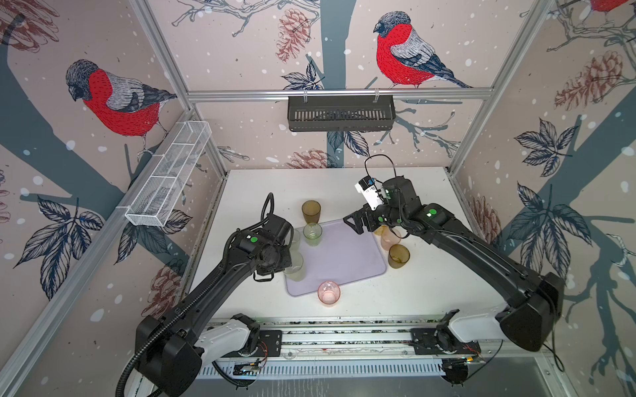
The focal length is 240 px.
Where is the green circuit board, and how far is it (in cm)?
(254, 369), 70.6 cm
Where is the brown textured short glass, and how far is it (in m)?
(398, 255), 0.899 m
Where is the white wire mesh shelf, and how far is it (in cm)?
(154, 203), 71.5 cm
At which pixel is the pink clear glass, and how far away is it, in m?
(329, 293), 0.838 m
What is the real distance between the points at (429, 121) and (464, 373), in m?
0.92
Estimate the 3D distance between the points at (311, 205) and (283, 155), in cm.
36.0
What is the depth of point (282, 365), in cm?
71.3
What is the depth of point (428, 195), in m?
1.13
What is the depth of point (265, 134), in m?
1.11
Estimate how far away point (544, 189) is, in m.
0.72
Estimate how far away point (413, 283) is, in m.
0.87
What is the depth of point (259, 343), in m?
0.74
